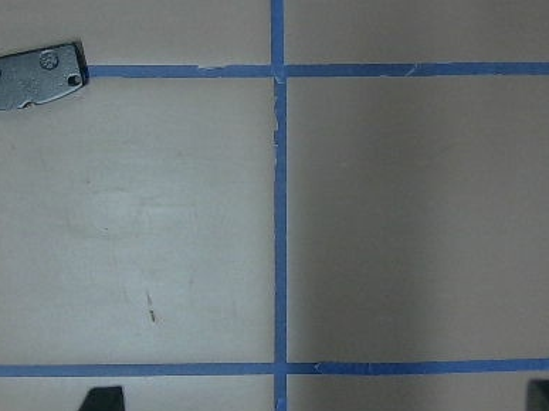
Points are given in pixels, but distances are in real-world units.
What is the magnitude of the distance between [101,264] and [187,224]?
0.076 meters

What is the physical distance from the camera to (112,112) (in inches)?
20.06

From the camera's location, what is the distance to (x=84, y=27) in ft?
1.639

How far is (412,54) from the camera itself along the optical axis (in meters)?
0.506

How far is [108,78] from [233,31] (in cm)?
10.4

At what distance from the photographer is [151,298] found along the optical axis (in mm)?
532

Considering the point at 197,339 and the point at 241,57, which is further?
the point at 197,339

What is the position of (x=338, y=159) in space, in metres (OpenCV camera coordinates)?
(0.050, -0.036, 0.517)

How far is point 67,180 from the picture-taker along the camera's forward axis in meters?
0.517

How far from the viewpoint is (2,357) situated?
537 millimetres

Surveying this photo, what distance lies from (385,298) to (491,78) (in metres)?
0.193

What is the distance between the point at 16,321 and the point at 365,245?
28.6cm

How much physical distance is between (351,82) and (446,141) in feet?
0.289

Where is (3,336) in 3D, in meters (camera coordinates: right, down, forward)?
(-0.217, 0.105, 0.535)

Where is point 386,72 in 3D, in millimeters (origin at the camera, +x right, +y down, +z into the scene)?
(87, -103, 508)

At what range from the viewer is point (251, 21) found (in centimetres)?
50.1

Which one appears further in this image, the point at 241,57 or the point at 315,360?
the point at 315,360

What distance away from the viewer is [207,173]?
1.699ft

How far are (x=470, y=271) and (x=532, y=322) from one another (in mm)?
66

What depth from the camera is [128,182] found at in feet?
1.699
